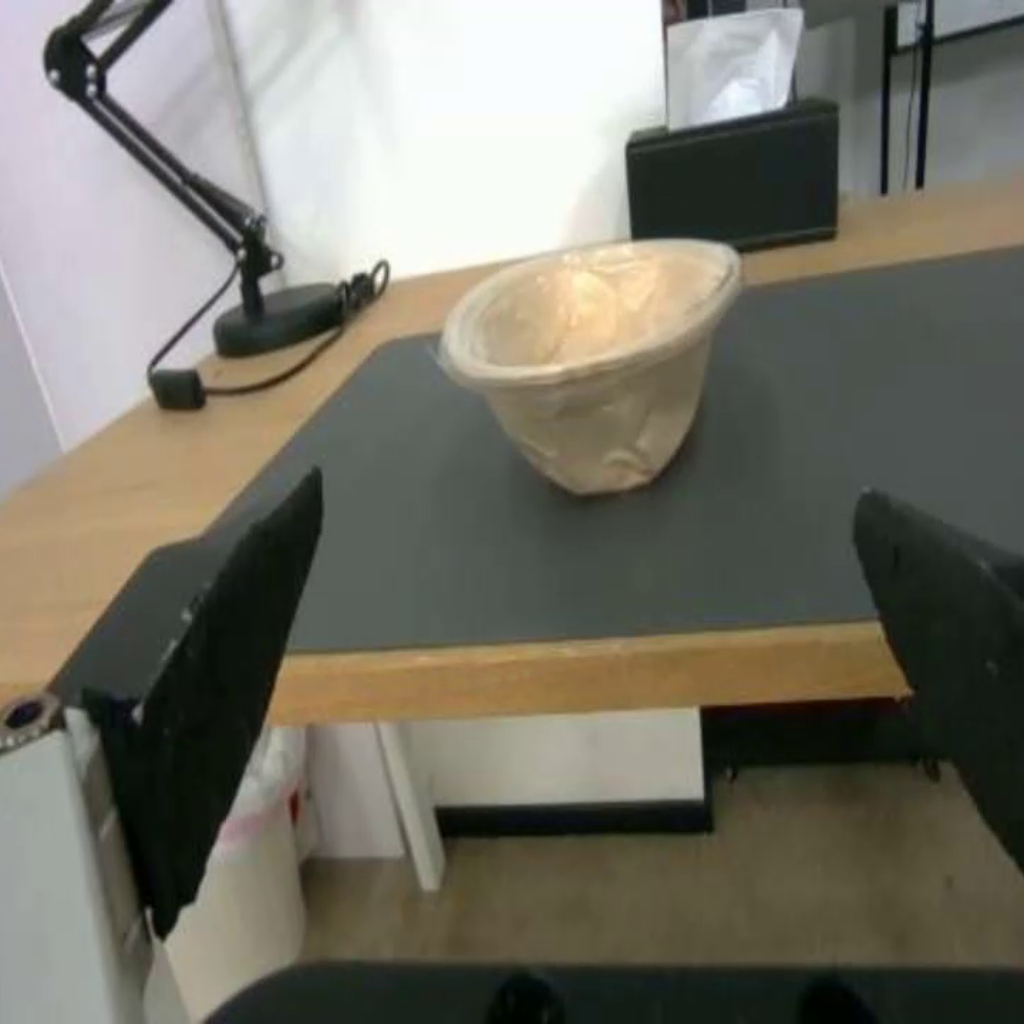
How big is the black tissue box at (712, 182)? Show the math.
True span ≈ 19.4 cm
Endpoints: (629, 193), (836, 166)
Apparent span = √((836 - 629)² + (193 - 166)²) = 209 px
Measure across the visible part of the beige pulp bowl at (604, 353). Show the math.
True span ≈ 13.5 cm
Endpoints: (459, 302), (702, 387)
Apparent span = √((702 - 459)² + (387 - 302)²) = 257 px
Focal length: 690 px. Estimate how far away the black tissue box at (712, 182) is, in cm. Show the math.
Distance from the camera = focal length × true span / apparent span = 690 × 19.4 / 209 = 64.0 cm
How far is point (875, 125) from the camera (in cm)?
264.5
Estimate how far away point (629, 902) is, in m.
1.13
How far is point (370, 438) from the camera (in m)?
0.47
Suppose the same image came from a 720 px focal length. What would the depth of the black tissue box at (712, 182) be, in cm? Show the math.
Distance from the camera = focal length × true span / apparent span = 720 × 19.4 / 209 = 66.8 cm
